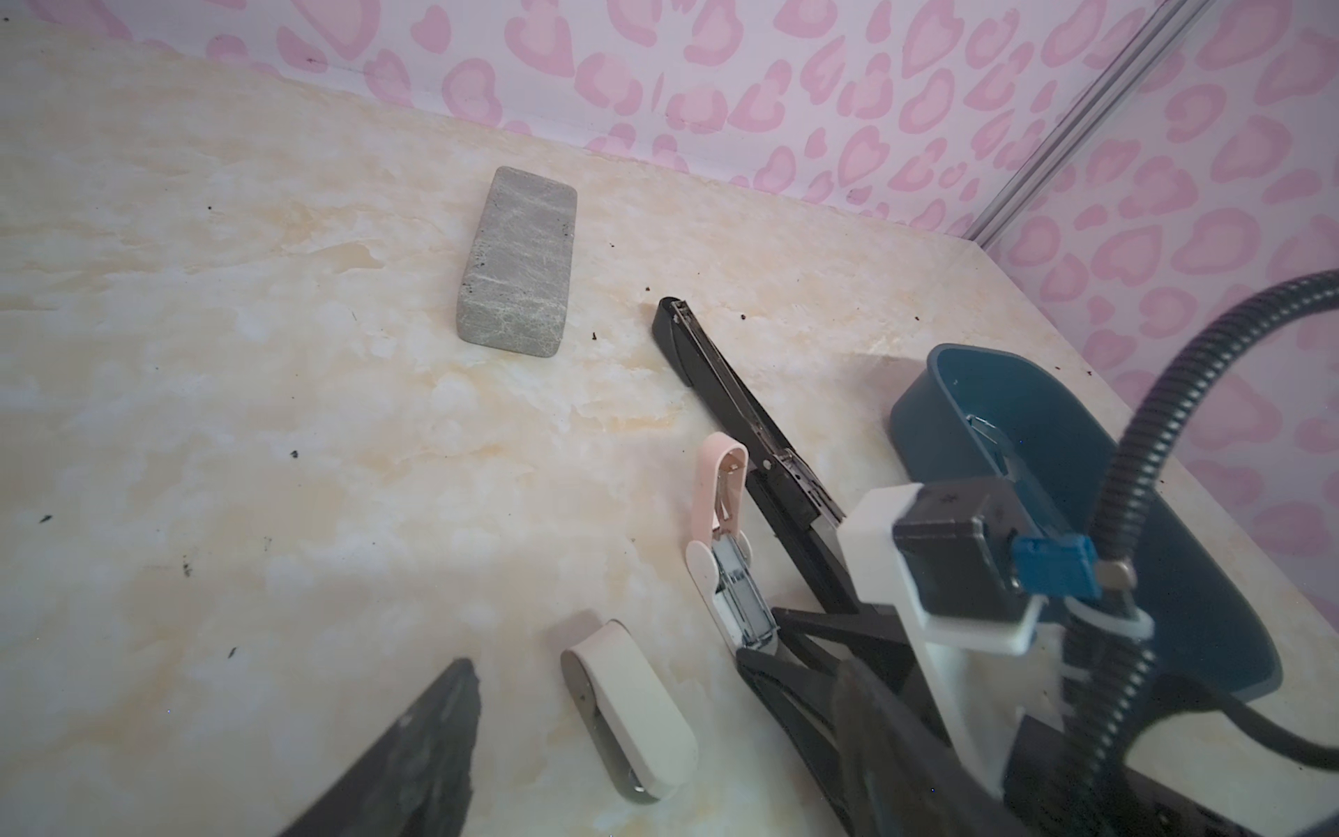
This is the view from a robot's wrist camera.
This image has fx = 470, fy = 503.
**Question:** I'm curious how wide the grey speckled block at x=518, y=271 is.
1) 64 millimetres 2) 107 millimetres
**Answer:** 1) 64 millimetres

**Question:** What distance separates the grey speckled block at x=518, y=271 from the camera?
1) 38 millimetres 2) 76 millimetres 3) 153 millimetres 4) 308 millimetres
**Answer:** 4) 308 millimetres

